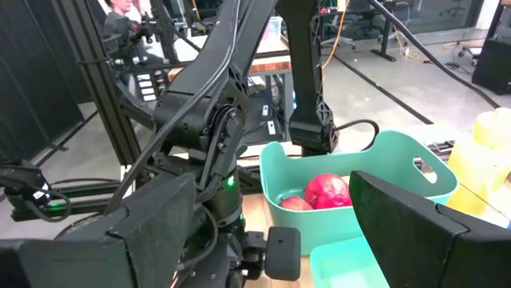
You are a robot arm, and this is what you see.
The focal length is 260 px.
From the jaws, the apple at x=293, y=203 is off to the right as seen in the photo.
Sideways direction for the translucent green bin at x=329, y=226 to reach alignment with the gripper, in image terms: left.
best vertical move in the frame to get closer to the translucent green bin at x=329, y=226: down
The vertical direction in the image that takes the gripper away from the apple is up.
